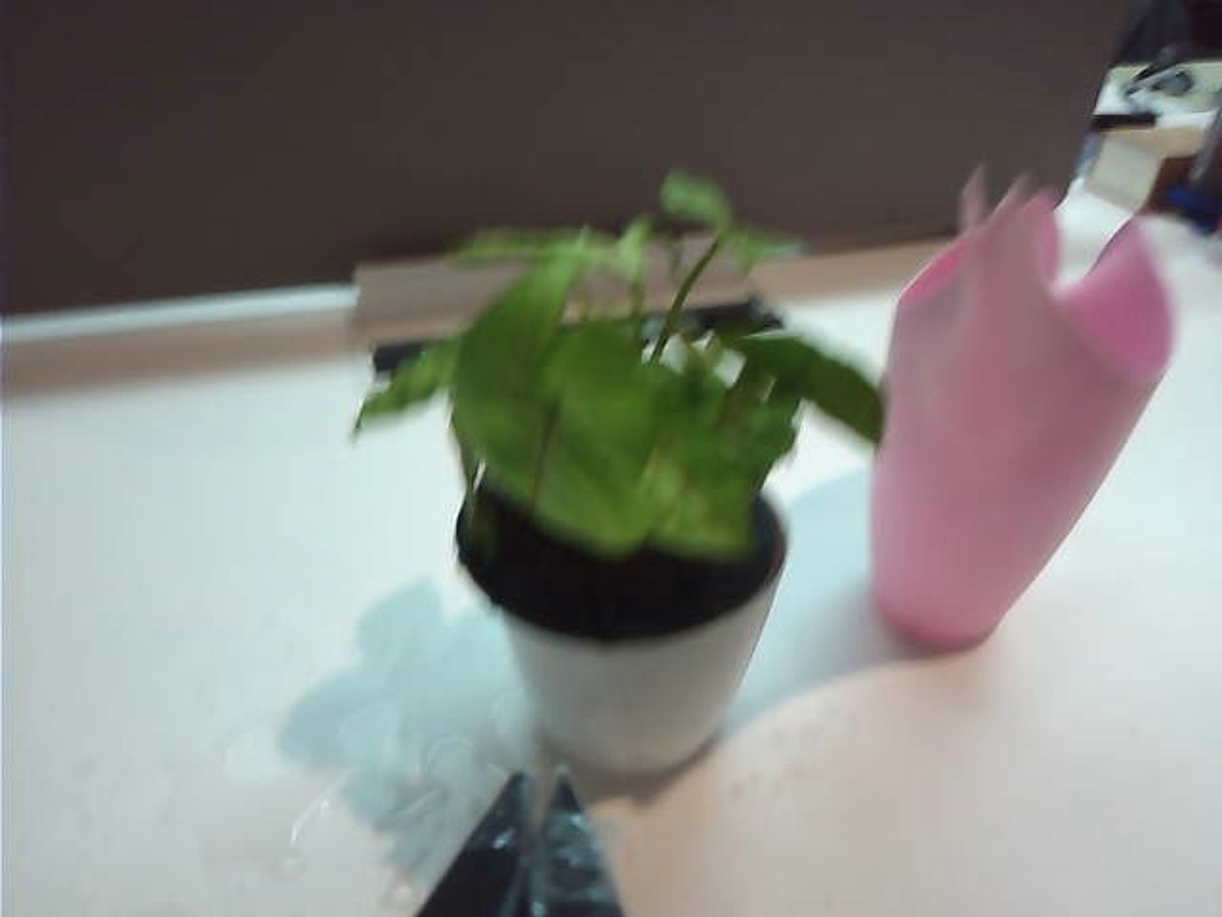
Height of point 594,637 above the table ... 125 mm.
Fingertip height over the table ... 275 mm.
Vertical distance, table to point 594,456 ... 227 mm.
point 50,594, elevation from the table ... 0 mm.
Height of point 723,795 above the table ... 0 mm.
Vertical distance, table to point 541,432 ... 226 mm.
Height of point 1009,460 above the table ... 145 mm.
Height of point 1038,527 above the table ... 105 mm.
